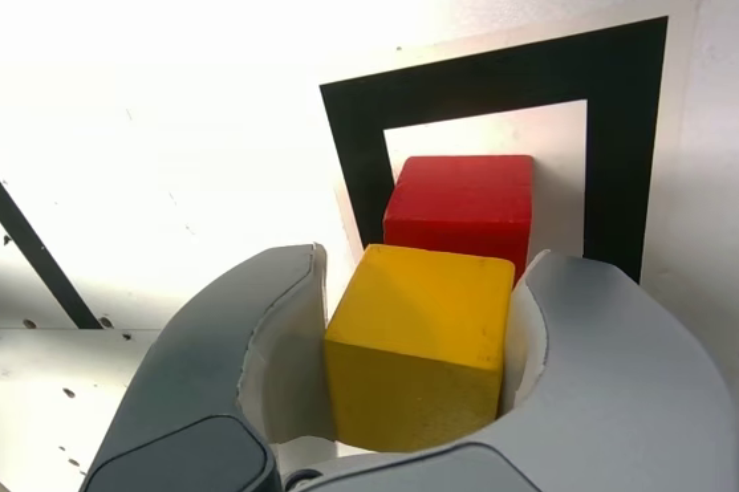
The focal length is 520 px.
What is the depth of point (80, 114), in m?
0.207
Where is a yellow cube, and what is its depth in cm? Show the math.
Position in the image: (414, 337)
Edge pixels: (326, 341), (502, 362)
Size in pixels = sqrt((502 - 326)**2 + (362 - 341)**2) = 177 px
Actual size ~ 3.5 cm
Depth = focal length * actual size / size in pixels = 520 * 3.5 / 177 = 10.3 cm
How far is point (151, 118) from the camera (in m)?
0.198
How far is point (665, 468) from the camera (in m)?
0.058
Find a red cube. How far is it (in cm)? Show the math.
Position in the image: (453, 203)
Edge pixels: (389, 202), (529, 217)
Size in pixels = sqrt((529 - 389)**2 + (217 - 202)**2) = 141 px
Actual size ~ 4.0 cm
Depth = focal length * actual size / size in pixels = 520 * 4.0 / 141 = 14.8 cm
